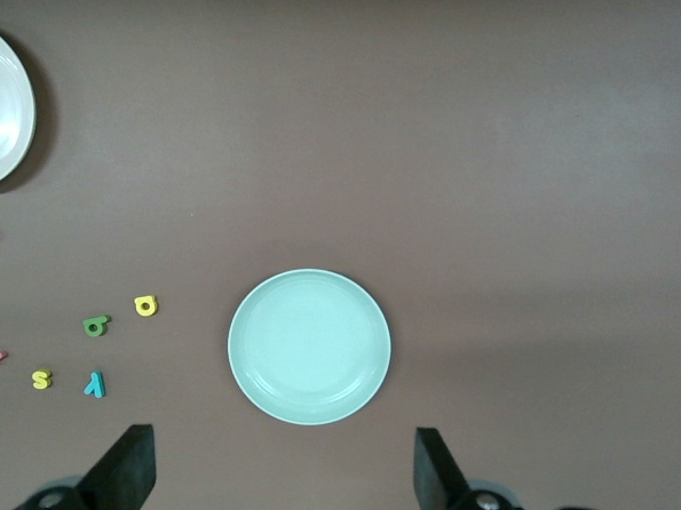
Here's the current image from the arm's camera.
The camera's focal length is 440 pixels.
Q1. How far left or right should I steer the arm to line up with the blue plate at (308, 336)? Measure in centimetres. Just the number. Count right as positive.
A1. 0.3

Q2. How far must I push the gripper forward so the fingertips line up with the blue plate at (308, 336)? Measure in centimetres. Just the number.
A2. 38.9

